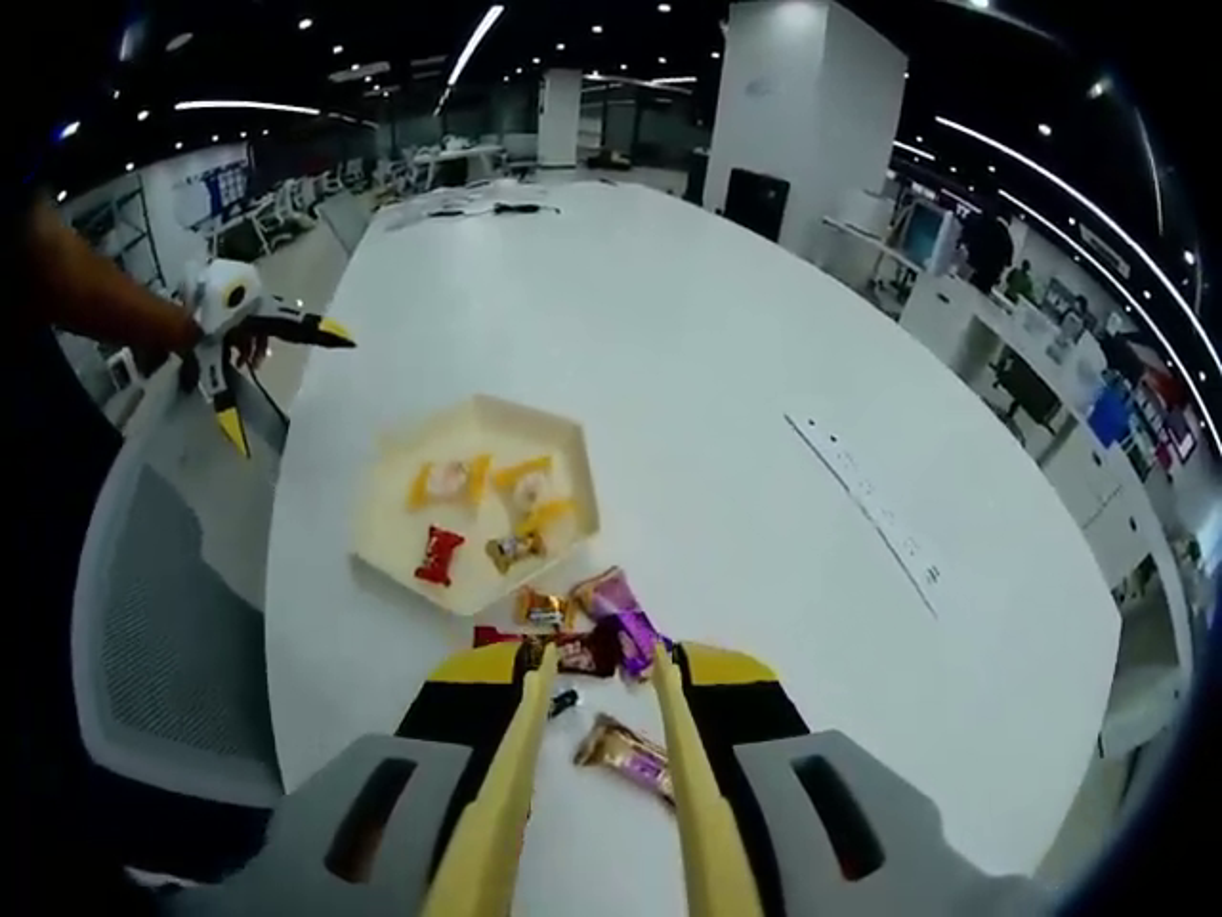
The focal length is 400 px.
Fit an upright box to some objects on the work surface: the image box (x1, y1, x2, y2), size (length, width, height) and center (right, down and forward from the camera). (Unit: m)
purple candy bar: [594, 579, 670, 678], [0.065, 0.034, 0.020], [0.013, 0.119, 0.261] m

